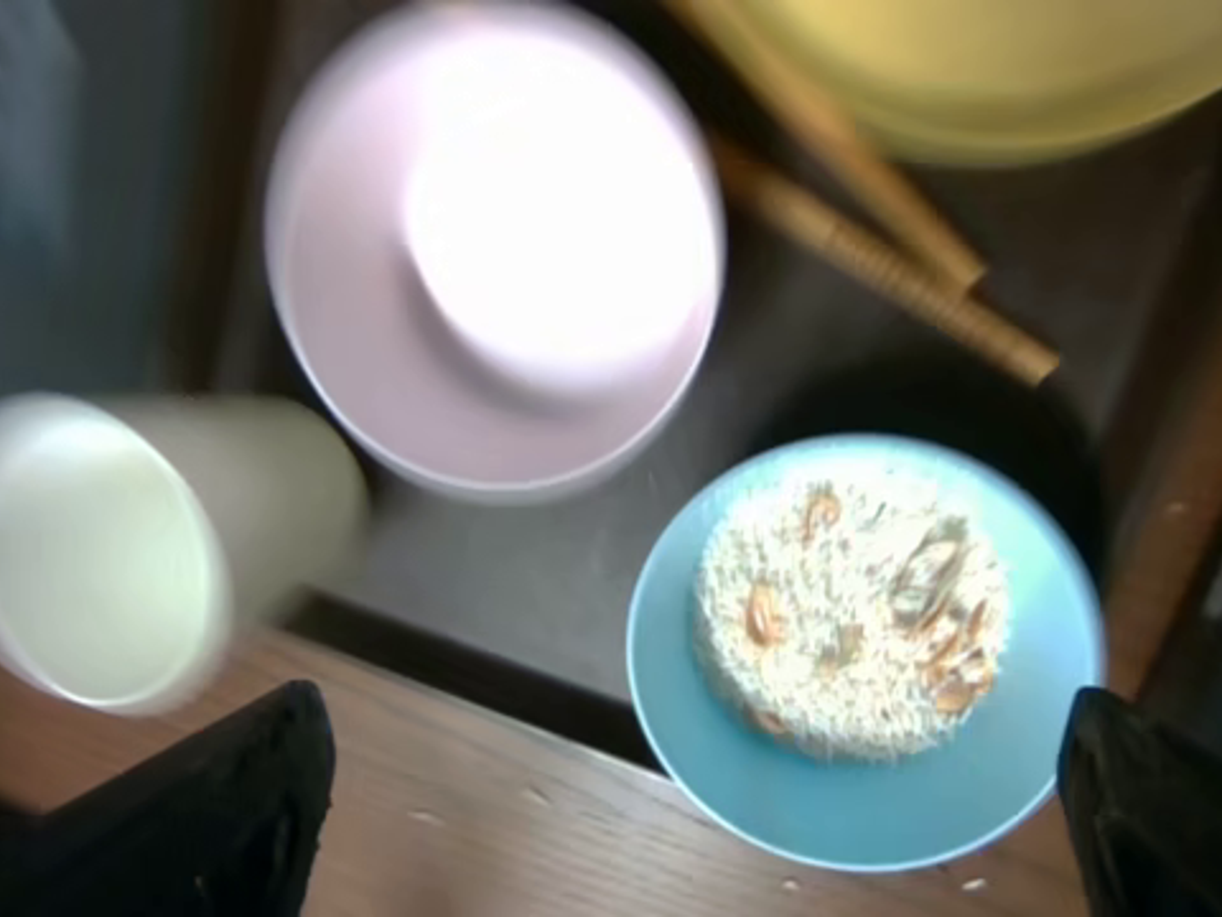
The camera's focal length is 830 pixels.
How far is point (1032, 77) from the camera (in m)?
0.221
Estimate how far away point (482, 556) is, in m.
0.275
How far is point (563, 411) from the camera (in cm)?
24.3
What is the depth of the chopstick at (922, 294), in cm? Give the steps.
Actual span ≈ 11.3 cm
Edges: (714, 159), (1045, 374)
Span in pixels = √((1045 - 714)² + (374 - 159)²) = 395 px
Depth = focal length × actual span / span in pixels = 830 × 11.3 / 395 = 23.7 cm
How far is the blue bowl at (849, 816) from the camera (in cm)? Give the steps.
Actual span ≈ 12.1 cm
Edges: (772, 851), (946, 452)
Span in pixels = √((946 - 772)² + (851 - 452)²) = 435 px
Depth = focal length × actual span / span in pixels = 830 × 12.1 / 435 = 23.1 cm
